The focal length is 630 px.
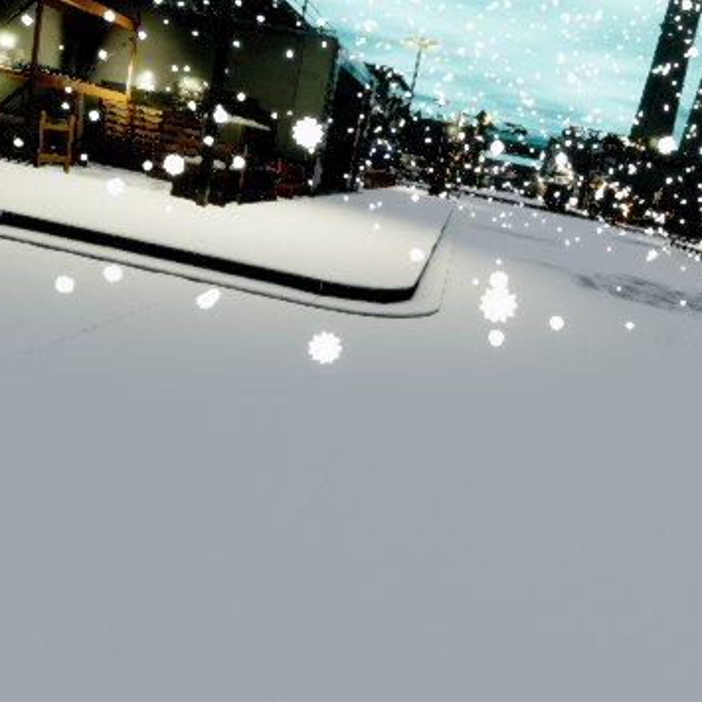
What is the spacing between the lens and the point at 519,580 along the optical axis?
3084 millimetres

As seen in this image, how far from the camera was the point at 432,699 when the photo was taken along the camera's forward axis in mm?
2343

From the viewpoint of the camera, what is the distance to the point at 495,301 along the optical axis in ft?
9.85

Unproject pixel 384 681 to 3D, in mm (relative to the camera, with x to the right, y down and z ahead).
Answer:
(127, 1153, 2378)

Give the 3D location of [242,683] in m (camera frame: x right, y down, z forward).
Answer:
(-0.35, 1.09, 2.26)

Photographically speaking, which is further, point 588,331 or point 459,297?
point 459,297

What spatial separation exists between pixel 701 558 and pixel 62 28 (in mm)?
21690

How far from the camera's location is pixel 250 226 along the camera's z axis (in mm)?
10942

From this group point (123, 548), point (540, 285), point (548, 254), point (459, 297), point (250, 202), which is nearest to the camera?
point (123, 548)

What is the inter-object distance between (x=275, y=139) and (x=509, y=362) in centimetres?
1539

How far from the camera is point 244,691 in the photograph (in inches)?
88.0

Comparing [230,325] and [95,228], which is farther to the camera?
[95,228]

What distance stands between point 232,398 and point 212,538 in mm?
1589

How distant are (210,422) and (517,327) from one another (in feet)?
17.6

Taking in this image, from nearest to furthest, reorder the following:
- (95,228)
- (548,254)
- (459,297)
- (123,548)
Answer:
(123,548) < (95,228) < (459,297) < (548,254)

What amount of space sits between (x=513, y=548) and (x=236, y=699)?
165 centimetres

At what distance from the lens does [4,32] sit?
1678 cm

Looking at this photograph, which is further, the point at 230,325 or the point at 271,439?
the point at 230,325

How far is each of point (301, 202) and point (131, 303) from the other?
38.7ft

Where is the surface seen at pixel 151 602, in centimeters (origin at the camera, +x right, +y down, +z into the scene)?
(-75, 93, 255)

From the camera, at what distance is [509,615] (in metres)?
2.83

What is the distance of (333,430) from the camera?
4266 millimetres

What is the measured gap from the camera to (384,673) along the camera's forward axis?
2412mm
